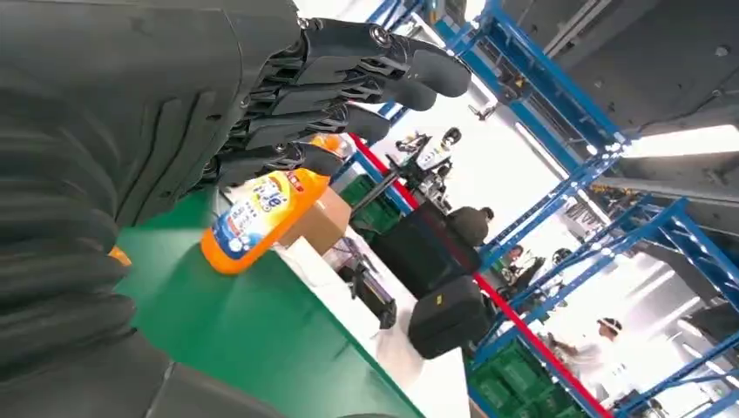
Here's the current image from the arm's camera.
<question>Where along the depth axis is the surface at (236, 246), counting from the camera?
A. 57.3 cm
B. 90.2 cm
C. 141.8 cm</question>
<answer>A</answer>
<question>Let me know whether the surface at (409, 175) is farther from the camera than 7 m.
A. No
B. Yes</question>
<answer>A</answer>
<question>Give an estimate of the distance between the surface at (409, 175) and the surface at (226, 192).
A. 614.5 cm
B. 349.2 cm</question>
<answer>B</answer>
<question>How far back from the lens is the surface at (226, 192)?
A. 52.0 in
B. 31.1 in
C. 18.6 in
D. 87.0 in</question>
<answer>B</answer>
